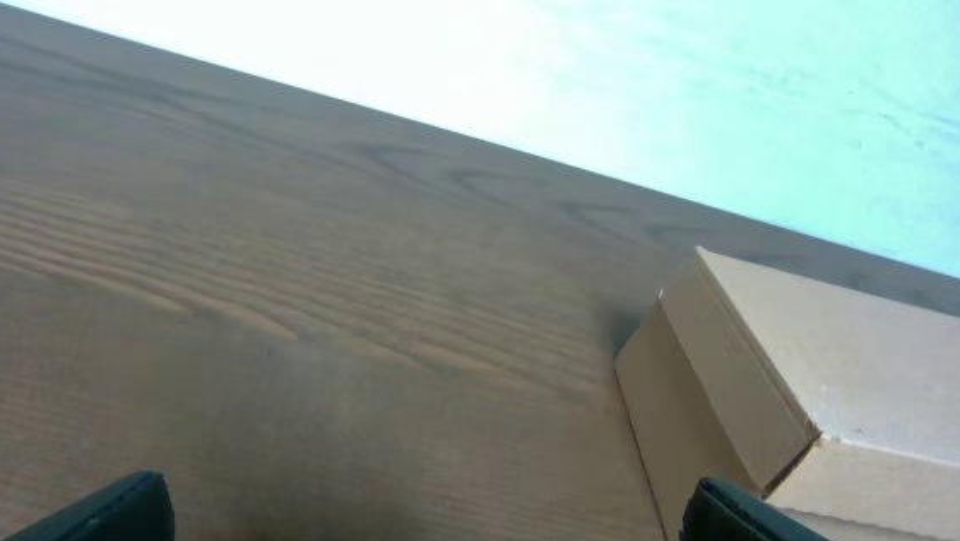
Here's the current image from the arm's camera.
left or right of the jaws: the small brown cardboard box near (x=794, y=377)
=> For the small brown cardboard box, it's right.
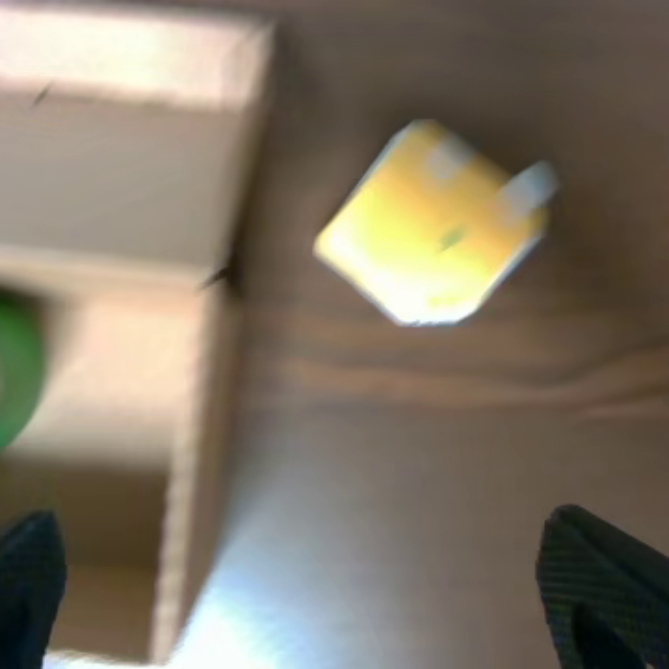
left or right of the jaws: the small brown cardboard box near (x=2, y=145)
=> For the small brown cardboard box, it's left.
